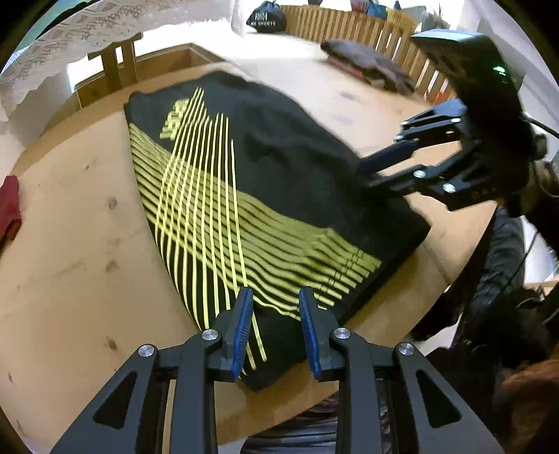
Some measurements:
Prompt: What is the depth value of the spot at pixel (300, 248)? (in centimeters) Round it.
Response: 15 cm or so.

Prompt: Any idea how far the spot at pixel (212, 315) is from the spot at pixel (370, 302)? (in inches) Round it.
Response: Around 4 in.

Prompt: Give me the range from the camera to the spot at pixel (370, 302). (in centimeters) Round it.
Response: It's roughly 14 cm from the lens.

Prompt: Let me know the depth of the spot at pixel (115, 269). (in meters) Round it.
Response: The depth is 0.13 m.

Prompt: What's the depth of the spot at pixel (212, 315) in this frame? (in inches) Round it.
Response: Somewhere near 5 in.

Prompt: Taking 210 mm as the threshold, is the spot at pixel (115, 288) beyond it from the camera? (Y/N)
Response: N

